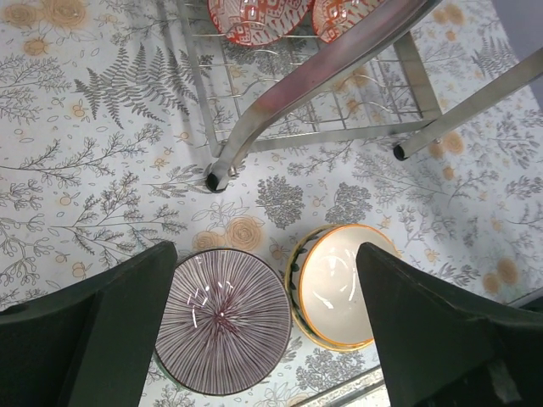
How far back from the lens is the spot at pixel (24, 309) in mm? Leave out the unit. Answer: 76
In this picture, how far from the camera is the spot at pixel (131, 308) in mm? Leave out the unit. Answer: 104
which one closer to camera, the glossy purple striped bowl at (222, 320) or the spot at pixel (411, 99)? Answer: glossy purple striped bowl at (222, 320)
